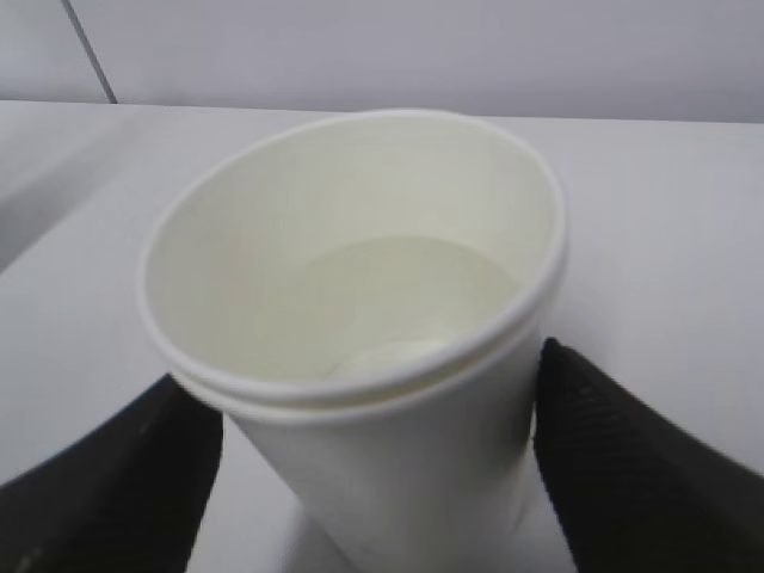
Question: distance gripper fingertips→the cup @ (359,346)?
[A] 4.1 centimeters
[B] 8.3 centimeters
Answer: A

